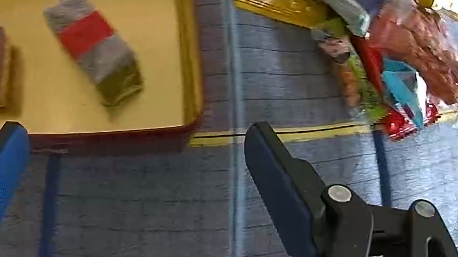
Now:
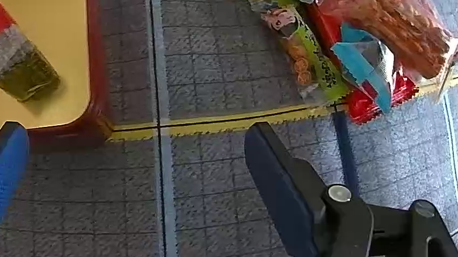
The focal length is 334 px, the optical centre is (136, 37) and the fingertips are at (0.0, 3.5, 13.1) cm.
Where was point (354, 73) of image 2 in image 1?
[397, 97]
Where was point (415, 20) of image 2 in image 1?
[442, 55]
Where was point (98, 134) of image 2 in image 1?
[186, 139]
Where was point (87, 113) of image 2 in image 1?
[200, 117]
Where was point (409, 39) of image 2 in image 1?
[436, 71]
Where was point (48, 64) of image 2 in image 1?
[140, 73]
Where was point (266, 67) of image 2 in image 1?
[322, 89]
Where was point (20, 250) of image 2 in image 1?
[98, 246]
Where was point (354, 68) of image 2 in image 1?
[397, 92]
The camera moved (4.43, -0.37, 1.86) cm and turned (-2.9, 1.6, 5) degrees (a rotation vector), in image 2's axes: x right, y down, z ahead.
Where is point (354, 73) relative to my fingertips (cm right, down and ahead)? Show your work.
Match in image 1: (397, 97)
Lens distortion: too large to triangulate
Depth: about 13.3 cm
Right of the camera: about 10.3 cm
Down from the camera: about 1.7 cm
From the fingertips = (right, down, depth) - fingertips = (10.3, 1.7, 13.3) - (0.0, 3.5, 13.1) = (10.3, -1.8, 0.2) cm
Between the fingers? no
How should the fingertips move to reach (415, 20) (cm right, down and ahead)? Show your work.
Match in image 1: (442, 55)
Lens distortion: too large to triangulate
Depth: about 14.6 cm
Right of the camera: about 16.5 cm
Down from the camera: about -1.0 cm
From the fingertips = (right, down, depth) - fingertips = (16.5, -1.0, 14.6) - (0.0, 3.5, 13.1) = (16.5, -4.5, 1.5) cm
Between the fingers? no
